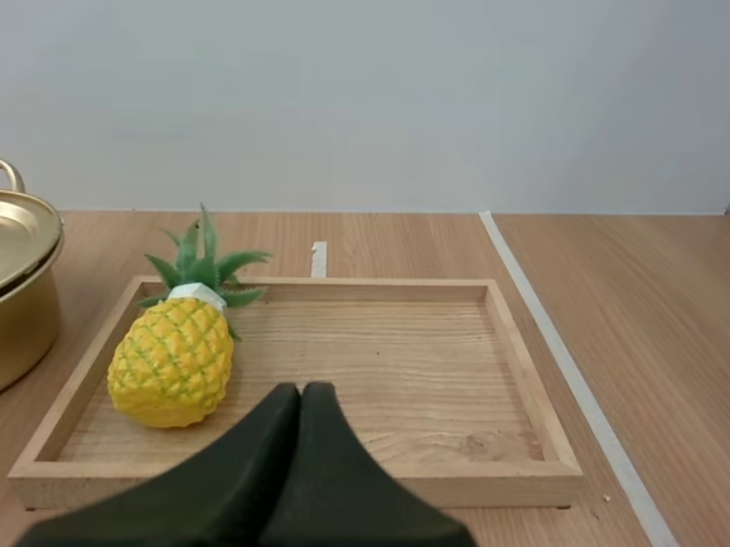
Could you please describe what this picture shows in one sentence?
A yellow toy pineapple with green leaves sits in a wooden tray on a wood-grain table, with part of a gold-coloured pot at the left and dark gripper fingers in the foreground.

Is it the point at 100,110 or the pineapple at 173,359 that's closer to the camera?
the pineapple at 173,359

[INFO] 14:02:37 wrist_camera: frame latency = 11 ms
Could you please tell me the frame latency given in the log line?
11 ms

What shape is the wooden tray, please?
Rectangular, with raised edges.

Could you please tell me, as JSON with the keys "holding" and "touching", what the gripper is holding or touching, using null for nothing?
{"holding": null, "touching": null}

